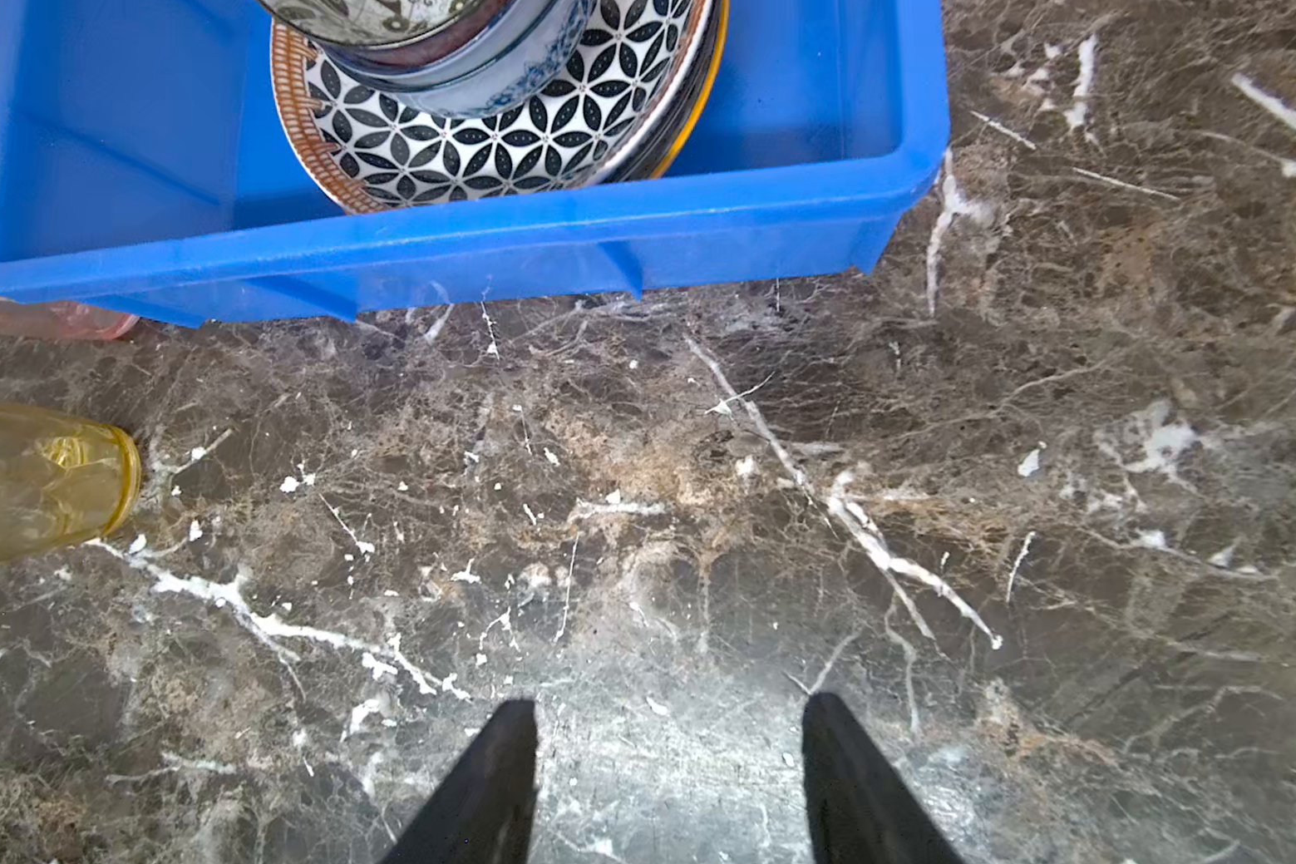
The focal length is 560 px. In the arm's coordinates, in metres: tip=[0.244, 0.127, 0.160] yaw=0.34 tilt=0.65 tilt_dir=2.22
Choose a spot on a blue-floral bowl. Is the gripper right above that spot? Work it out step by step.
Blue-floral bowl: at (477, 77)
Where the gripper would land: (745, 588)
Gap right in the image ≈ -0.081 m
Gap up in the image ≈ 0.171 m
Image right, in the arm's axes = (cos(yaw), sin(yaw)) = (cos(0.34), sin(0.34)) = (0.943, 0.333)
Image up, in the arm's axes = (-sin(yaw), cos(yaw)) = (-0.333, 0.943)
Move = gap right · image right + gap up · image up = -0.081 · (0.943, 0.333) + 0.171 · (-0.333, 0.943) = (-0.133, 0.134) m
New position = tip + move = (0.244, 0.127) + (-0.133, 0.134) = (0.111, 0.261) m
Length of the move = √((-0.133)² + 0.134²) = 0.189 m
Lined up (within 0.02 m)? 0.189 ≥ 0.02, so no
